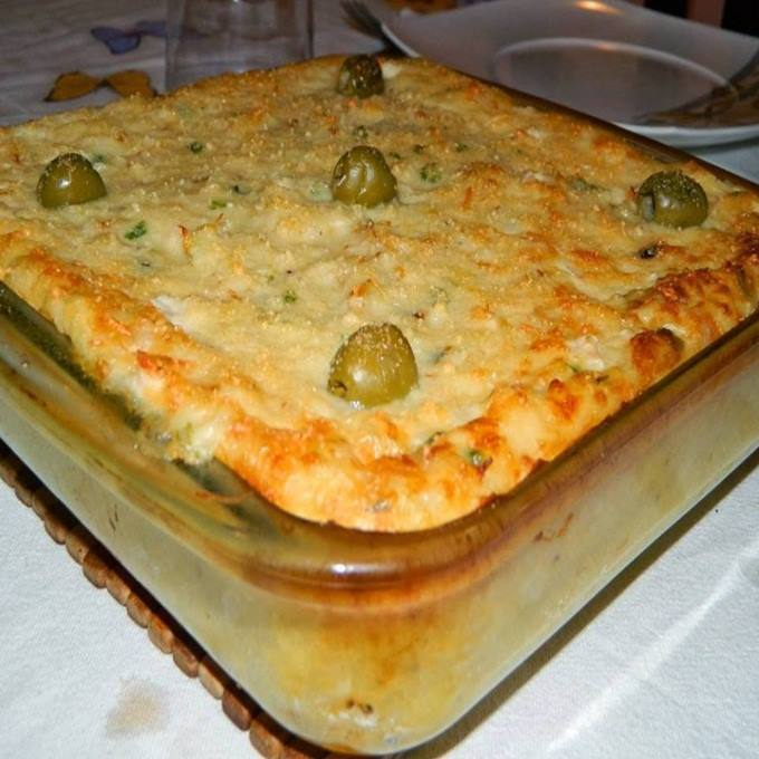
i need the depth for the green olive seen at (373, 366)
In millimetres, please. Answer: 348 millimetres
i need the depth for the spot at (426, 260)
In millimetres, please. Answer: 404 millimetres
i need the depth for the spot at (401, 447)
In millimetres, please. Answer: 345 millimetres
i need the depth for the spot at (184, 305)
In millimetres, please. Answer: 380 millimetres
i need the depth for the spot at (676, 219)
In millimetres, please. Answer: 430 millimetres
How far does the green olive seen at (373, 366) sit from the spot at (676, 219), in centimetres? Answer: 11.8 centimetres
